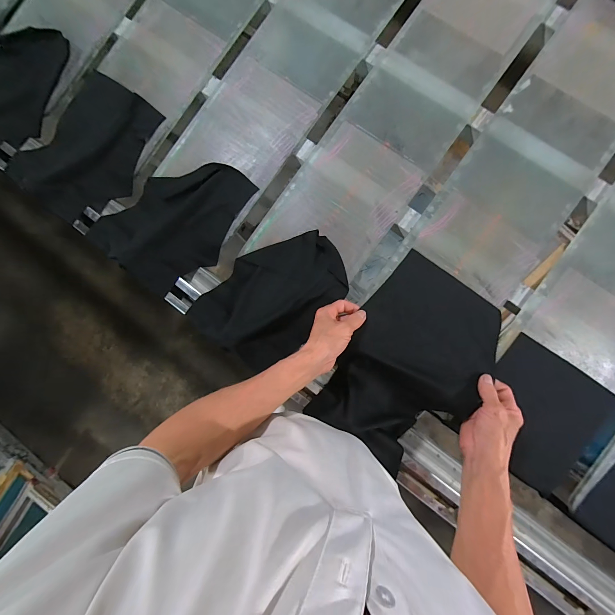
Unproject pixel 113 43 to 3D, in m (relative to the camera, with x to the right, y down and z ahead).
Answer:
(-0.357, -0.488, 0.539)

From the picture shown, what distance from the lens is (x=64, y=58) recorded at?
537 millimetres

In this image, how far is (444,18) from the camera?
50.2 cm

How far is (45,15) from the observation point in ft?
1.781

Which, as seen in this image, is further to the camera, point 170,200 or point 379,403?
point 170,200

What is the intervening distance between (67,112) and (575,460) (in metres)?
1.045

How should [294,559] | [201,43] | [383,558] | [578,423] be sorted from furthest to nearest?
[201,43] → [578,423] → [383,558] → [294,559]

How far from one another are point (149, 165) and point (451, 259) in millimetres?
552

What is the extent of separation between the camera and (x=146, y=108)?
1.722ft

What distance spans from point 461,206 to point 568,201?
6.56 inches

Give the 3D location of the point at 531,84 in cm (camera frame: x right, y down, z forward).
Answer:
(37.4, -37.1, 48.7)

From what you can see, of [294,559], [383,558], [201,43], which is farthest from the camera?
[201,43]

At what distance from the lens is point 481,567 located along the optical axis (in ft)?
1.096

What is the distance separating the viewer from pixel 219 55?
0.531 meters

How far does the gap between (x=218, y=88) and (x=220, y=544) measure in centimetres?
65.1

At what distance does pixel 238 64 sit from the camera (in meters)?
0.527

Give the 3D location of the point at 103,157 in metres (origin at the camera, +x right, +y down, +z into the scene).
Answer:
(-0.358, -0.263, 0.512)

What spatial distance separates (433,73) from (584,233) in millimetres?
365

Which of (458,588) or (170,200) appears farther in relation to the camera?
(170,200)

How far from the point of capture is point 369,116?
1.660 feet

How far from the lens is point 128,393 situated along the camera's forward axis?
122.8cm

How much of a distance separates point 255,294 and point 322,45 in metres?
0.460

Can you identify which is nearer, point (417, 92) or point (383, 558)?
point (383, 558)
